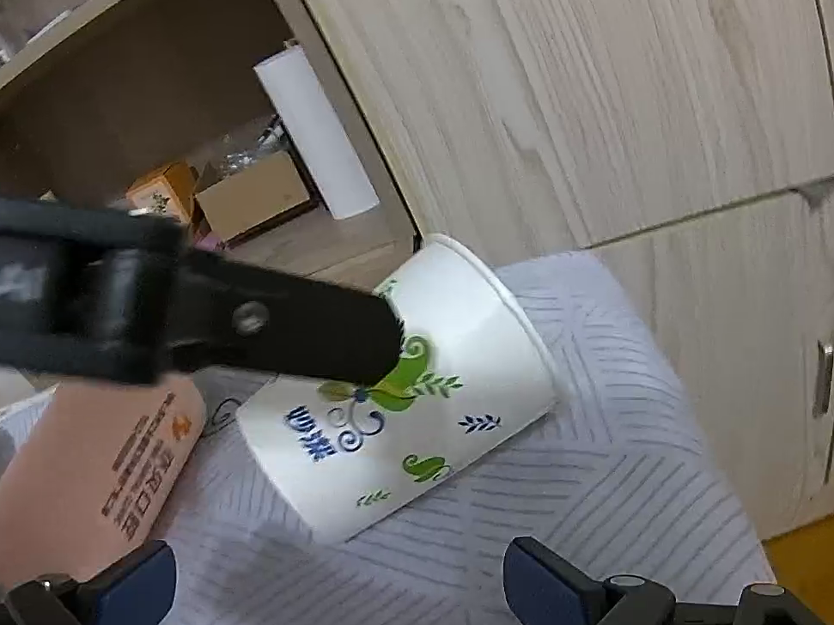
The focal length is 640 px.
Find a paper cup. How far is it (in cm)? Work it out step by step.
Position in the image: (346, 452)
Edges: (277, 487), (516, 303)
Apparent span = sqrt((516 - 277)**2 + (487 - 303)**2) = 302 px
Actual span ~ 8.1 cm
Distance = focal length * actual span / apparent span = 640 * 8.1 / 302 = 17.2 cm
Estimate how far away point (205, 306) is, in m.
0.095
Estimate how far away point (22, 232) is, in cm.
6.7
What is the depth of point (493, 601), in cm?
15.9
